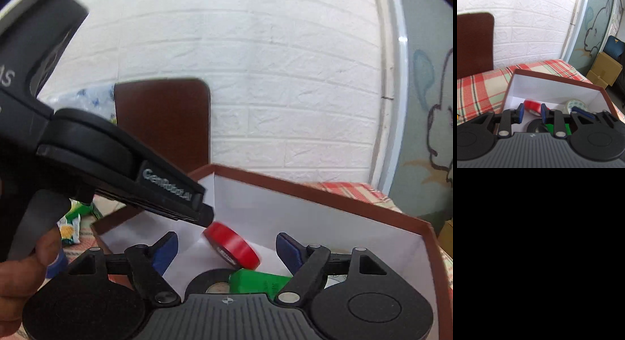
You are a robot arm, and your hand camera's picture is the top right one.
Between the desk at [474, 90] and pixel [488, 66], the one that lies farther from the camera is pixel [488, 66].
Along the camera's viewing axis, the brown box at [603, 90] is 25.0 cm out.
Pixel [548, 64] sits 46.0 cm from the camera.
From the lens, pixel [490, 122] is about 7.1 cm away.
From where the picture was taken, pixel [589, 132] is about 5.9 cm away.
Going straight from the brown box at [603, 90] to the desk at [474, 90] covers 39.1 cm.
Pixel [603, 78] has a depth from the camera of 98.1 cm.
